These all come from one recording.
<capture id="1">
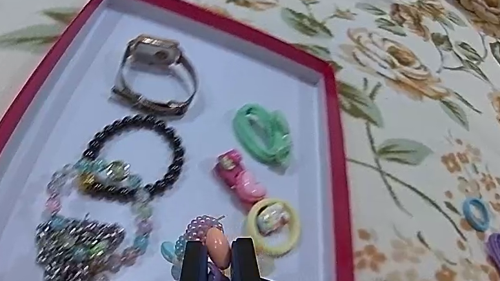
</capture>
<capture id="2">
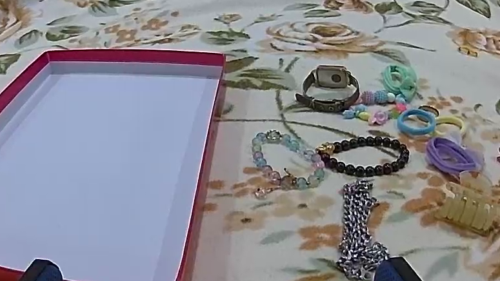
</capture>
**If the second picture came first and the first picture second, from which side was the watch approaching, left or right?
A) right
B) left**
A)

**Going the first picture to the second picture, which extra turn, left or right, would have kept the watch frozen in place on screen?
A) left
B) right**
B)

